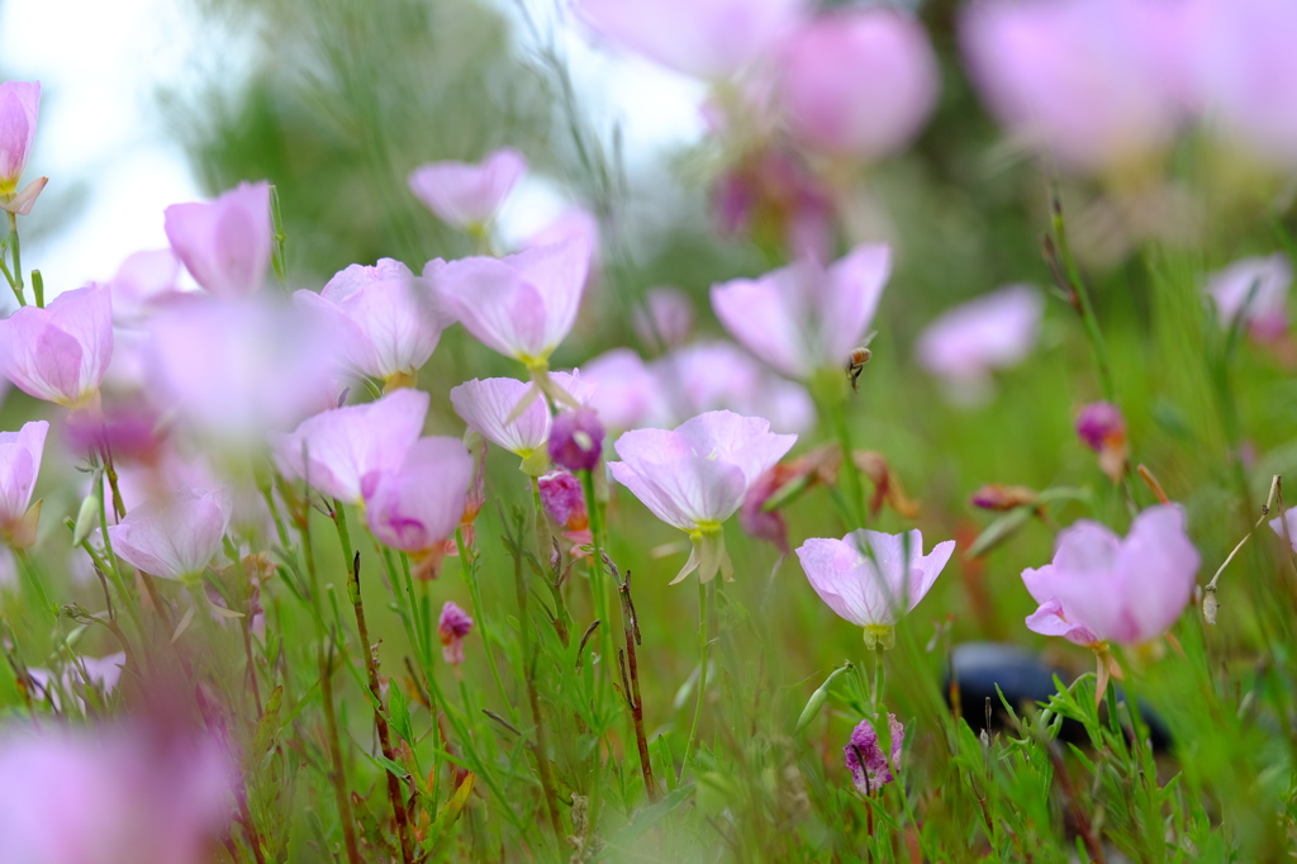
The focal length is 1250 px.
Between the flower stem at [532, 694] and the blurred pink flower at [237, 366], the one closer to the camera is the blurred pink flower.
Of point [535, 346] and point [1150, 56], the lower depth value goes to point [1150, 56].
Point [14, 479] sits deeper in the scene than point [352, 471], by 6.1 cm.
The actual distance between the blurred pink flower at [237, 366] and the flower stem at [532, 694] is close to 13.9 cm.
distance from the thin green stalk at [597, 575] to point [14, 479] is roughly 20.2 cm
